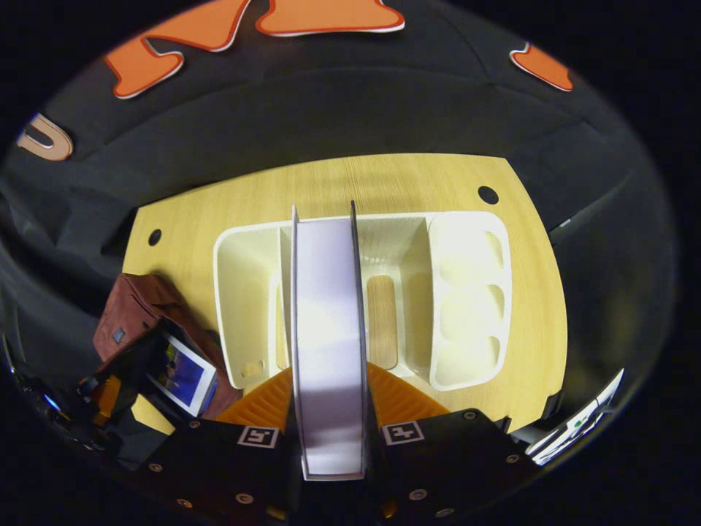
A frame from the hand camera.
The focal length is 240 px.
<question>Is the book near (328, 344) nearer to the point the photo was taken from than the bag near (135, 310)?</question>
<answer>yes</answer>
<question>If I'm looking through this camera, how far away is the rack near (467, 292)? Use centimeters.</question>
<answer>Roughly 24.5 cm from the viewpoint.</answer>
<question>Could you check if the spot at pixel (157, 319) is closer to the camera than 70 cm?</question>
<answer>yes</answer>
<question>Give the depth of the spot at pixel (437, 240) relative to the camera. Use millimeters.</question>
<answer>The depth is 248 mm.</answer>
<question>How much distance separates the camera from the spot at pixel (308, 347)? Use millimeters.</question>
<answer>Around 114 mm.</answer>
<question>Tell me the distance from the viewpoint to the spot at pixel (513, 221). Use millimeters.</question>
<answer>I'd say 456 mm.</answer>
